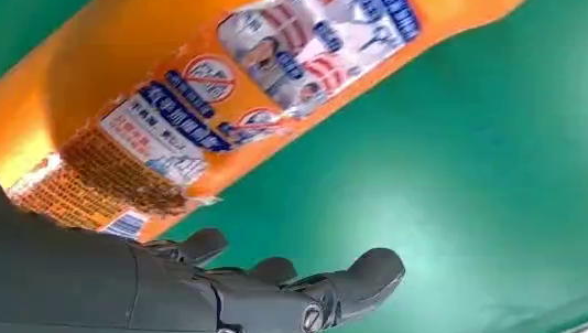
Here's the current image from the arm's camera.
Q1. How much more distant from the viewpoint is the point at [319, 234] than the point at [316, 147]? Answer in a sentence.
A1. The depth offset of the point at [319, 234] relative to the point at [316, 147] is 7.3 centimetres.

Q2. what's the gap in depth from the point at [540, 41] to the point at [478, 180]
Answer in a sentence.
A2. Relative to the camera, the point at [478, 180] is deeper than the point at [540, 41] by 8.7 centimetres.

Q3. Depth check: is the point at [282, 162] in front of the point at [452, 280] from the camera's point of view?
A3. Yes

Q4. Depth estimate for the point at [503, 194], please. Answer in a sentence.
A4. The depth at the point at [503, 194] is 35.1 centimetres.

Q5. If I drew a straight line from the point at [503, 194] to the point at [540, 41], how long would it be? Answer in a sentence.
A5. Measured in 3D, the distance from the point at [503, 194] to the point at [540, 41] is 14.1 centimetres.

